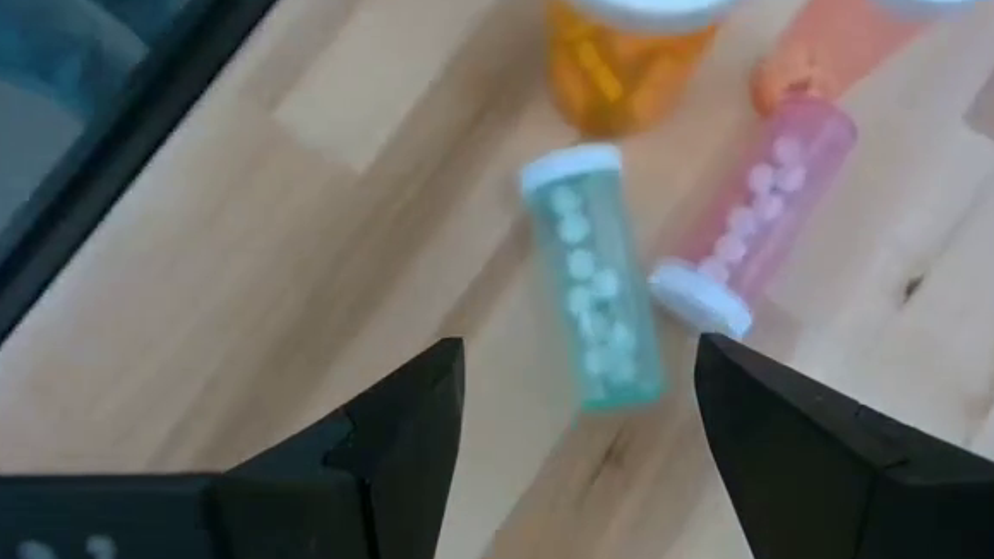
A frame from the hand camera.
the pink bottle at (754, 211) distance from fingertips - 6.7 centimetres.
